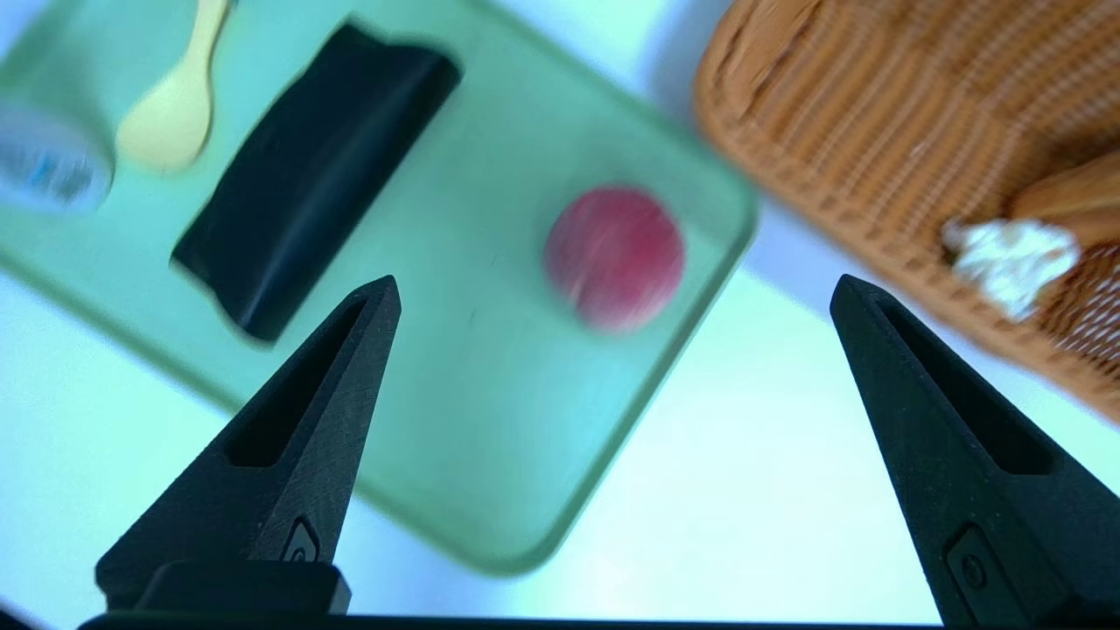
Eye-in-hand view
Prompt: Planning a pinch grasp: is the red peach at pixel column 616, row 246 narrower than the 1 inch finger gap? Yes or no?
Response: no

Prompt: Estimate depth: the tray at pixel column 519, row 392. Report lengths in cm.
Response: 31.6

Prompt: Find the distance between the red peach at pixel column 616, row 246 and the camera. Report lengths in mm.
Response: 255

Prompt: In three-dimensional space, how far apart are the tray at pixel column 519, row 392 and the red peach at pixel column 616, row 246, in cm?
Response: 10.7

